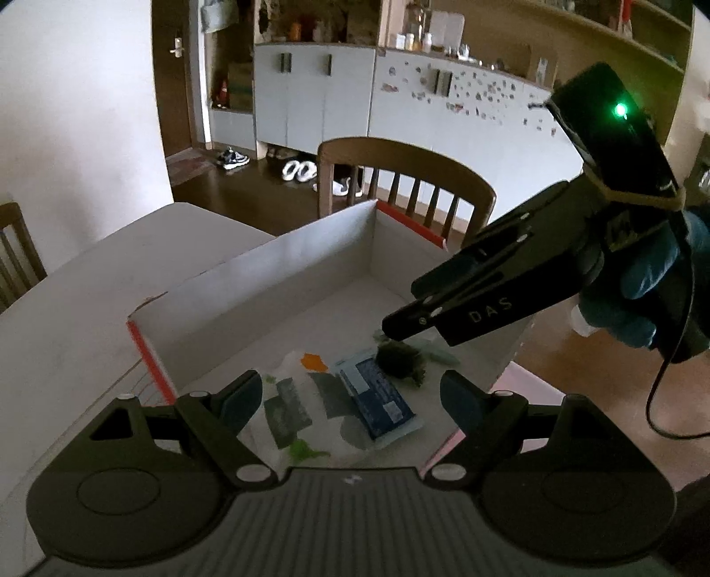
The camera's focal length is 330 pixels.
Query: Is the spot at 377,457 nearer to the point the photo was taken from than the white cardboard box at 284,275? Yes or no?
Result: yes
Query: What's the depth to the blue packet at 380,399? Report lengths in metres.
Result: Depth: 0.29 m.
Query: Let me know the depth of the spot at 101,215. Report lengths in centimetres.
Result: I'd say 95 cm.
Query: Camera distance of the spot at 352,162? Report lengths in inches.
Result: Roughly 31 in from the viewpoint.
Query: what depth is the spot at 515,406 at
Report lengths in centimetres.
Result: 9 cm from the camera.
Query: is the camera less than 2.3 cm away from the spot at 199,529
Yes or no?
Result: no
